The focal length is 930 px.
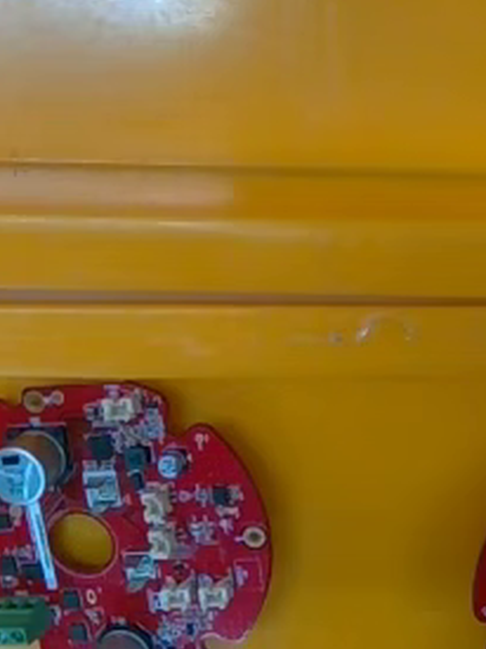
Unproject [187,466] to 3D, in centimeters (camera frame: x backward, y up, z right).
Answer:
(-24.7, -3.8, -1.5)

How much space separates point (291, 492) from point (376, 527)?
27 mm

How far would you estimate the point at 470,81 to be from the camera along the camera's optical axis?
237 mm

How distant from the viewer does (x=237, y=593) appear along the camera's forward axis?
0.25 m

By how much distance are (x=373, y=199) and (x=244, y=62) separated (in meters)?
0.05

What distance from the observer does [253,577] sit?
251mm

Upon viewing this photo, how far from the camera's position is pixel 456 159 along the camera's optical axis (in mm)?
241

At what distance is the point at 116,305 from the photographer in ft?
0.62

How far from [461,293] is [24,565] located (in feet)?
0.50

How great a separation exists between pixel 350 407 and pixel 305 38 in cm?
9.5

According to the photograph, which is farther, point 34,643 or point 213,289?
point 34,643

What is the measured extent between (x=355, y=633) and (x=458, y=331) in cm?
12.5

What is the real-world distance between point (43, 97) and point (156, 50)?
3.1 centimetres

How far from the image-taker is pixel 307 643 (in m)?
0.27

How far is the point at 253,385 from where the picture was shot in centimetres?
25.4

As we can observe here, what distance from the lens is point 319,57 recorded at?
237mm

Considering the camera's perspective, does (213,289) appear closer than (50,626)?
Yes

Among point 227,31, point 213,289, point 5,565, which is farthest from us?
point 5,565

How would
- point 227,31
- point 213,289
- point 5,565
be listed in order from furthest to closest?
point 5,565
point 227,31
point 213,289

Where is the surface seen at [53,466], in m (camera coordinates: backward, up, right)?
(-0.245, -0.037, -0.049)

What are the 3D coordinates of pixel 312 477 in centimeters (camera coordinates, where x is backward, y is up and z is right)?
(-25.9, -4.4, 2.0)

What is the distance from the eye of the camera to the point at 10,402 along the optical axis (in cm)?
25.6

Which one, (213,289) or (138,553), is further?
(138,553)
